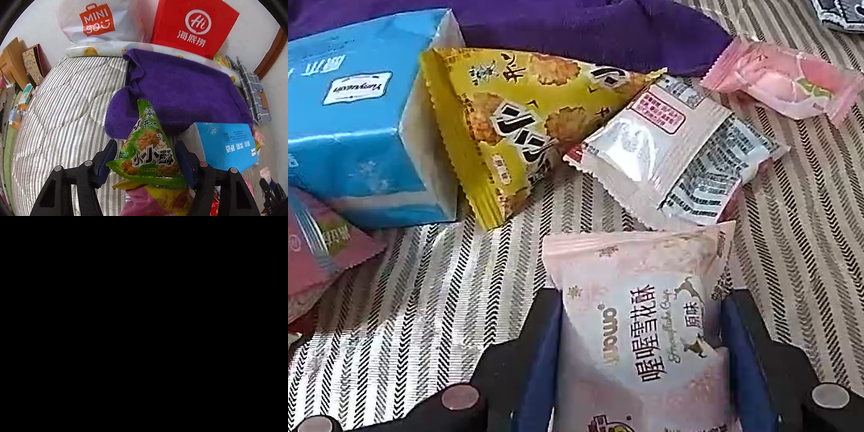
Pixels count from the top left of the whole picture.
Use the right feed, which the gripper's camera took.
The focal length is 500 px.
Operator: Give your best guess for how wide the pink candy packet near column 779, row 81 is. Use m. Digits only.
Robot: 0.029
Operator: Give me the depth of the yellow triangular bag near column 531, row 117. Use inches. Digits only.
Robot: 7.0
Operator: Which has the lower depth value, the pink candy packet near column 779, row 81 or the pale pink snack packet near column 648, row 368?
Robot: pale pink snack packet
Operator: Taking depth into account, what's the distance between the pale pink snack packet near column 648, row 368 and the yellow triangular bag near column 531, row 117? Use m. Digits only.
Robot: 0.110
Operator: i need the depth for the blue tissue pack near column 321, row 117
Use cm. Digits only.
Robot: 15.3
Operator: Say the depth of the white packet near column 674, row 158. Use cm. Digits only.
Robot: 18.3
